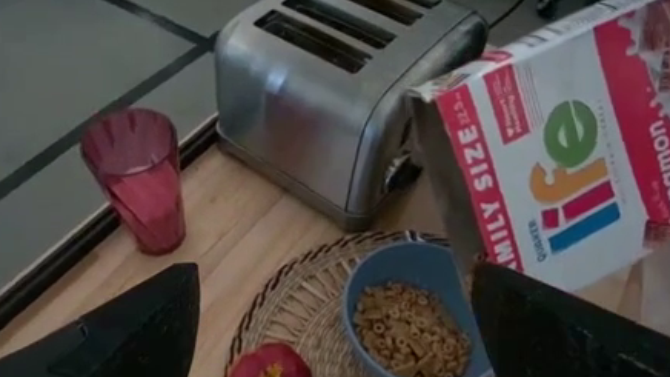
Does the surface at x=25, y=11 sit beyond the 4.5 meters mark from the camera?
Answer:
Nope
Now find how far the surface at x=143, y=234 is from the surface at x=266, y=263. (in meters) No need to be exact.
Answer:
About 0.14 meters
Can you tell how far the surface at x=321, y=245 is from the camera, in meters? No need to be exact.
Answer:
About 0.58 meters
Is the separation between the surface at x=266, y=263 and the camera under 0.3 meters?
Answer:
Nope
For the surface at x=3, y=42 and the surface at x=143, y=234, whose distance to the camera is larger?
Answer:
The surface at x=3, y=42
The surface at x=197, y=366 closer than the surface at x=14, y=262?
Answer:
Yep
